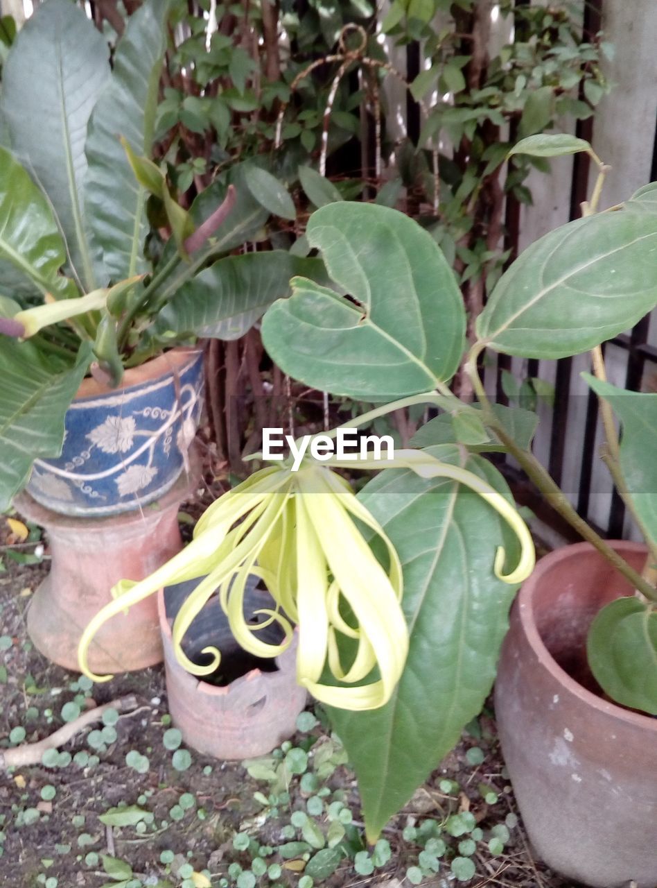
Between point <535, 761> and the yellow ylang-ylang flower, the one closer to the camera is the yellow ylang-ylang flower.
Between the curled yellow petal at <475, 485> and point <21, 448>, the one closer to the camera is the curled yellow petal at <475, 485>.
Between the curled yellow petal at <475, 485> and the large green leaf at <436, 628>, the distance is 5.5 cm.
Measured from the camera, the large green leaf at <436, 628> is 35.7 cm away.
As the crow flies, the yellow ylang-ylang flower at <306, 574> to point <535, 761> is 25.0 cm.
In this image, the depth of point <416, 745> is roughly 35.6 cm.
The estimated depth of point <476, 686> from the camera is 35.7 cm.
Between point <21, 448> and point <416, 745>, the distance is 22.0 cm.
